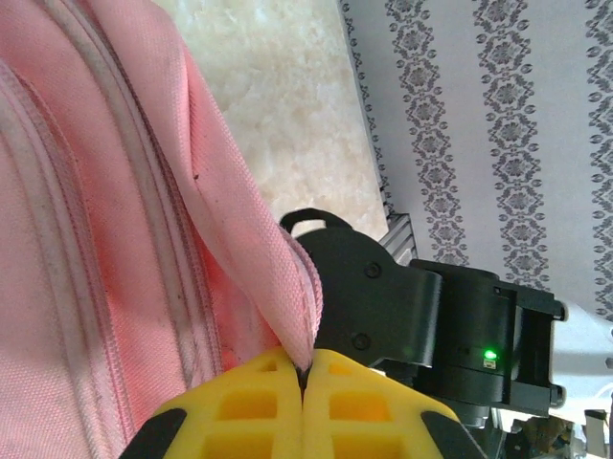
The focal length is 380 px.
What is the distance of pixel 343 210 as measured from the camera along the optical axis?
0.60 metres

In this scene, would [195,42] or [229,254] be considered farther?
[195,42]

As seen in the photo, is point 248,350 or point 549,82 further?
point 549,82

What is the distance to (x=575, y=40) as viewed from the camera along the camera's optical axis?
0.52 m

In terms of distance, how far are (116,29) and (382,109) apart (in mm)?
671

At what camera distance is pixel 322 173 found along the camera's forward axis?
56.0cm

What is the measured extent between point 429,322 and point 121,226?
0.12 metres

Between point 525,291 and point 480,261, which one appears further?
point 480,261

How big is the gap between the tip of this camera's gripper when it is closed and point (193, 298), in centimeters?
4.2

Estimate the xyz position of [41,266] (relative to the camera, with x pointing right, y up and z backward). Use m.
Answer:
(-0.074, -0.010, -0.105)

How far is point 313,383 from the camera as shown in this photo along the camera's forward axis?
73mm

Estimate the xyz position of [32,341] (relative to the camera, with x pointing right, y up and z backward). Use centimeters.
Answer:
(-7.4, -3.1, -10.1)

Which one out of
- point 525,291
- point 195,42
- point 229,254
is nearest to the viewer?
point 229,254

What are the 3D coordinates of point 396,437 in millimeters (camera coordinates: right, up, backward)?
(15, -33, -59)

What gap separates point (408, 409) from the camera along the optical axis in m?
0.06

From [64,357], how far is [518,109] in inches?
26.51

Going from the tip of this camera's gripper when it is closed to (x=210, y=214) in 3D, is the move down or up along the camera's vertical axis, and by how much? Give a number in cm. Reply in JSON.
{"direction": "up", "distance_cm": 3.9}

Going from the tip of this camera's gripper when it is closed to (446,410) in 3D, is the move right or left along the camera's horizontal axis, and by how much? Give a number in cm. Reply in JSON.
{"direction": "right", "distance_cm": 2.3}

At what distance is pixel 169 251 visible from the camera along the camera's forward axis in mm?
111

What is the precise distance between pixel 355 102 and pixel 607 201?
420mm

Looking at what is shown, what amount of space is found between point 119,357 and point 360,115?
1.981ft

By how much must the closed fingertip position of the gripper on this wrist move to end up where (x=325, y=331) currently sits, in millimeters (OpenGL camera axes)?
(7, -7, -60)

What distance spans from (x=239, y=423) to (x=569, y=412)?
0.23 meters

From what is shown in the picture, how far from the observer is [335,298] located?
0.15 meters

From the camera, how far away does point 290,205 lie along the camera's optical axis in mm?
504

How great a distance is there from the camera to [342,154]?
0.60 meters

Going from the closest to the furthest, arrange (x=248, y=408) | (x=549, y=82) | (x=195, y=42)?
(x=248, y=408), (x=195, y=42), (x=549, y=82)
